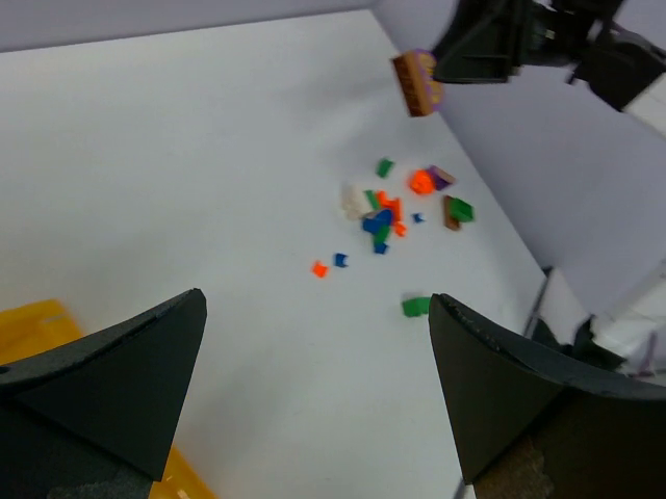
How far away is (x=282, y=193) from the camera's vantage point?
0.529 metres

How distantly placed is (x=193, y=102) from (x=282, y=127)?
12.7cm

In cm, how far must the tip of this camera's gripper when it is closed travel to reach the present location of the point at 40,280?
30.3

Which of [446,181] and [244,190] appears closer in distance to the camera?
[244,190]

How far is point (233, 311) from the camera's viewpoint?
431 mm

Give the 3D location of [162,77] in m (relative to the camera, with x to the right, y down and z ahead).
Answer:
(-0.201, -0.208, 0.480)

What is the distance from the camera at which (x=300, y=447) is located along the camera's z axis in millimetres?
422

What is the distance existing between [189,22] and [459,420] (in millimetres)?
577

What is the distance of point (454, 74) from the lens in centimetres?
41.1

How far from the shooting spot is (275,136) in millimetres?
556

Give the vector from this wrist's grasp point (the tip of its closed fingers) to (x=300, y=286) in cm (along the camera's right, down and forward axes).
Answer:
(-3.2, 2.4, 34.6)

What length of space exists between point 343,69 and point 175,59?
12.35 inches

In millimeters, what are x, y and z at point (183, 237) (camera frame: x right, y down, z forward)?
(-155, -15, 427)

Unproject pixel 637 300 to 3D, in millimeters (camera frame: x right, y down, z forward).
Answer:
(431, 69, 567)

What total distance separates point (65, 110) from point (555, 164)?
2.751ft

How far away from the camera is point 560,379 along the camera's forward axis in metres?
0.072

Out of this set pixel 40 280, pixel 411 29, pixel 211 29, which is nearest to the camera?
pixel 40 280

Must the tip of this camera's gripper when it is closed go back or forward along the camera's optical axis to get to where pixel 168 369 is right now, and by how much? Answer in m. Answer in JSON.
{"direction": "back", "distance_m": 0.032}

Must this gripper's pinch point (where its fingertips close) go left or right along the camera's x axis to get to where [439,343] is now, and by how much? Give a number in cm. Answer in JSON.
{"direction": "right", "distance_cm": 4.3}

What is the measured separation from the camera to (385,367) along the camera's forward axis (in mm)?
531

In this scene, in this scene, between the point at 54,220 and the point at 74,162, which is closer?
the point at 54,220

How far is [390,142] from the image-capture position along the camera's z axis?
719mm

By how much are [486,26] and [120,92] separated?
391 mm

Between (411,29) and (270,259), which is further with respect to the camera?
(411,29)

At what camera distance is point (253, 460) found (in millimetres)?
390

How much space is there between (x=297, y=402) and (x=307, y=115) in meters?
0.406

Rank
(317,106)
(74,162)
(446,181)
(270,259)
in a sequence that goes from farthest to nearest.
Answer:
(446,181) → (317,106) → (270,259) → (74,162)
